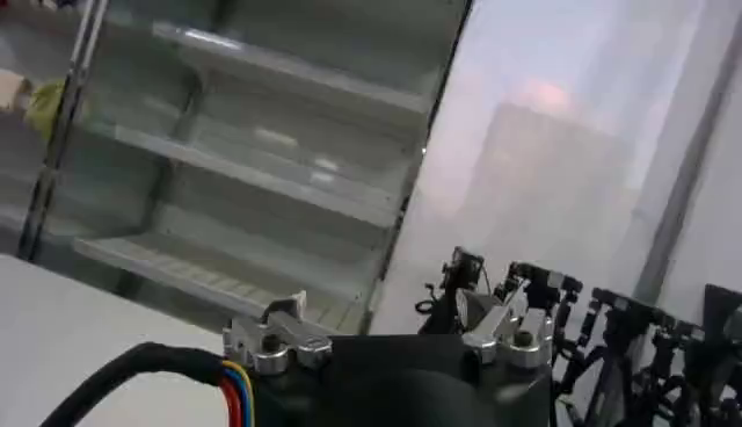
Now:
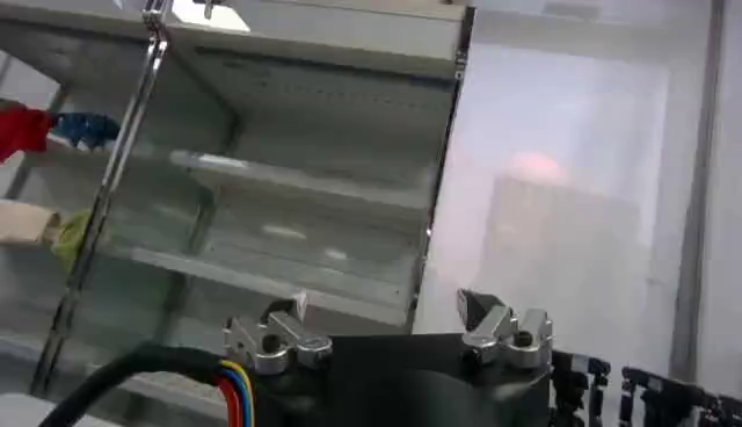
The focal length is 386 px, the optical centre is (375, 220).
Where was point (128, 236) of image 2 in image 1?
[108, 112]
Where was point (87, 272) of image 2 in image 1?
[66, 145]
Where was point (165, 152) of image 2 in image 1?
[146, 22]
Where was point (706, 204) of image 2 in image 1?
[710, 142]
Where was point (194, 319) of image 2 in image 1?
[181, 209]
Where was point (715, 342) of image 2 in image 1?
[681, 275]
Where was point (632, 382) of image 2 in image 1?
[599, 301]
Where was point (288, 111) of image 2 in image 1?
out of view
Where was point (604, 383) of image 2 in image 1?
[574, 300]
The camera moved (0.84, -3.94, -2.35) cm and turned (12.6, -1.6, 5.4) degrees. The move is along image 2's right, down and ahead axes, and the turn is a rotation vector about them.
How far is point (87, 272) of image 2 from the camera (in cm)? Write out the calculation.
Same point in image 1: (66, 145)
Lens distortion: small
With the camera's turn undone = (66, 145) rotated by (-12.6, 1.6, -5.4) degrees = (85, 259)
Parallax in y = 259 - 272 = -13 px
Pixels from centre = 259 - 220 = 39 px
Depth = (focal length * move down - pixels from centre * move ahead) / parallax = (386 * (-3.94) - 39 * (-2.35)) / (-13) = (-1520.84 - (-91.65)) / (-13) = -1429.19 / (-13) = 109.9 cm
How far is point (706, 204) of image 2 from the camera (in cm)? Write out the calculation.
Same point in image 1: (710, 142)
Lens distortion: small
With the camera's turn undone = (710, 142) rotated by (-12.6, 1.6, -5.4) degrees = (714, 196)
Parallax in x = 714 - 706 = 8 px, too small to triangulate
Depth ~ 159.4 cm
